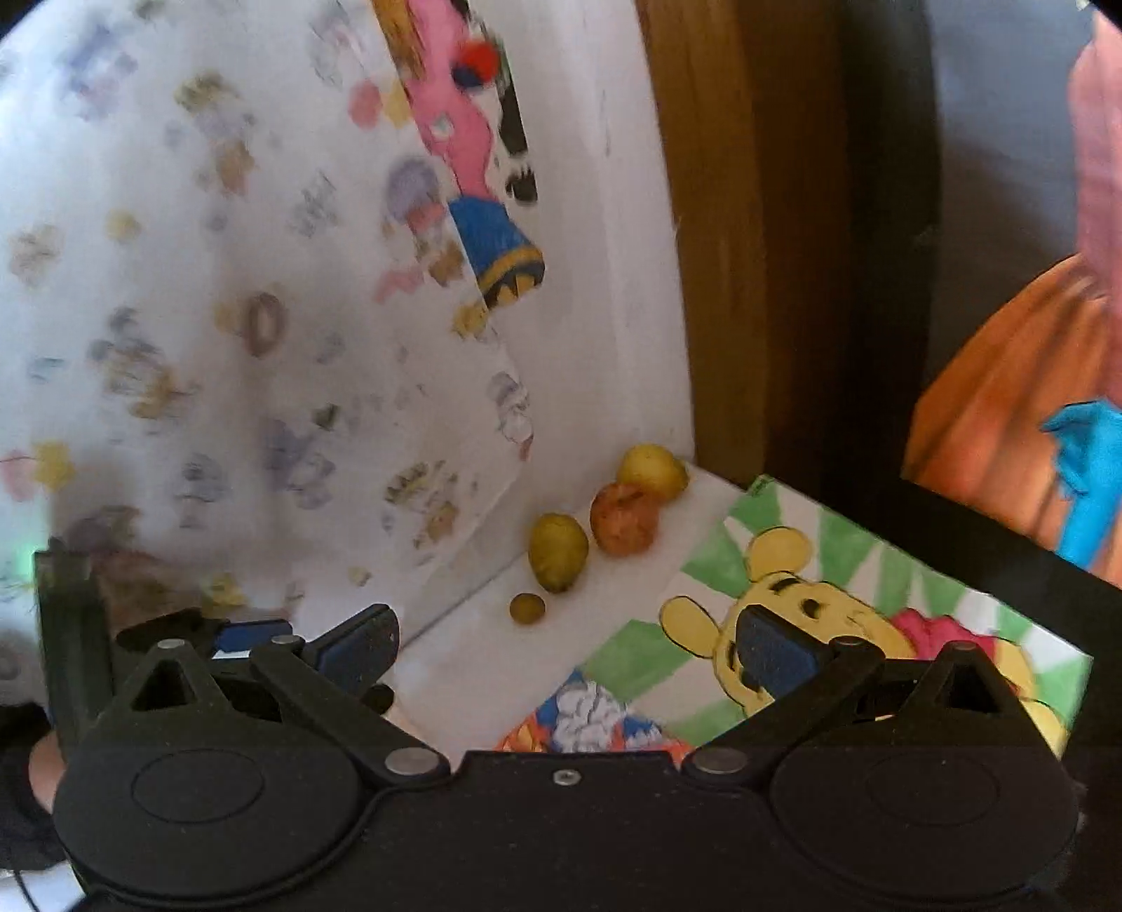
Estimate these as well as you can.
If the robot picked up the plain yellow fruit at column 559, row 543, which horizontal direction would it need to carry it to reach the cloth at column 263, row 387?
left
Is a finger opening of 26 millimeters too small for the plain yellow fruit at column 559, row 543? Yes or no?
yes
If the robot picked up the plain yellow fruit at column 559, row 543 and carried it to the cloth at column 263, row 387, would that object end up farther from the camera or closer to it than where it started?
closer
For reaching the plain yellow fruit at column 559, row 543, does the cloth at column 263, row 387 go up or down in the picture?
down
